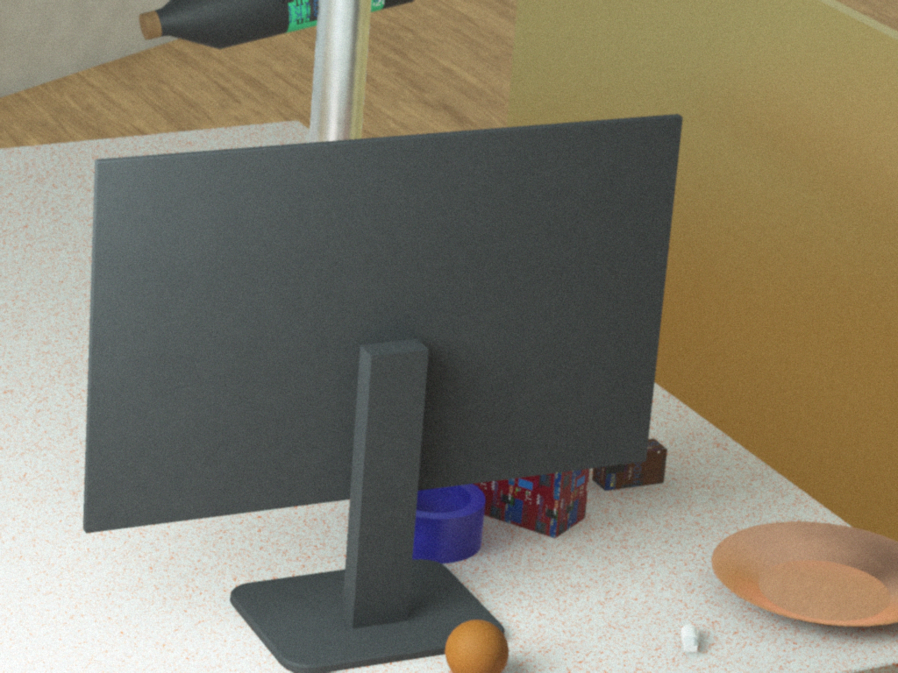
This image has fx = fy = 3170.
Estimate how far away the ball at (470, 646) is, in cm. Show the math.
Real size ≈ 5.5 cm
Edges: (445, 646), (508, 646)
Size in pixels = 508 - 445 = 63 px
Depth = focal length × real size / size in pixels = 3170 × 5.5 / 63 = 276.7 cm
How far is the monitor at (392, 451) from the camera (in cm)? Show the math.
Real size ≈ 47.9 cm
Edges: (368, 138), (409, 659)
Size in pixels = √((409 - 368)² + (659 - 138)²) = 523 px
Depth = focal length × real size / size in pixels = 3170 × 47.9 / 523 = 290.3 cm
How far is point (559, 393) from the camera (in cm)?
291.5
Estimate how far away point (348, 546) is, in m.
2.874
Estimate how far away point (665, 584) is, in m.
3.037
